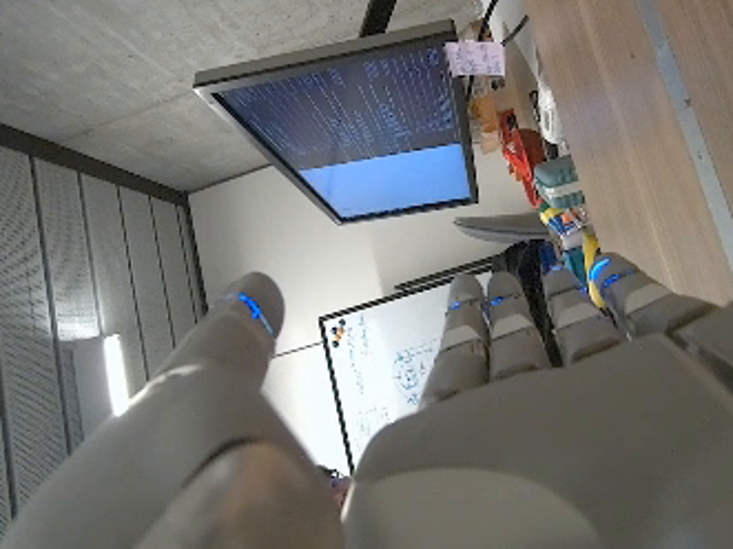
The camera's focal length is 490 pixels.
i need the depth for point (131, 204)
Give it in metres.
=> The depth is 2.228 m.
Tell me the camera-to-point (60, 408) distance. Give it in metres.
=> About 1.663 m.
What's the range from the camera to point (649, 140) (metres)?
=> It's roughly 0.282 m from the lens.
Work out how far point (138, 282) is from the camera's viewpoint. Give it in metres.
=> Point (138, 282) sits about 2.135 m away.
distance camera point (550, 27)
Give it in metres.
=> Around 0.431 m.
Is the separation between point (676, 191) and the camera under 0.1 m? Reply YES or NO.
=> NO
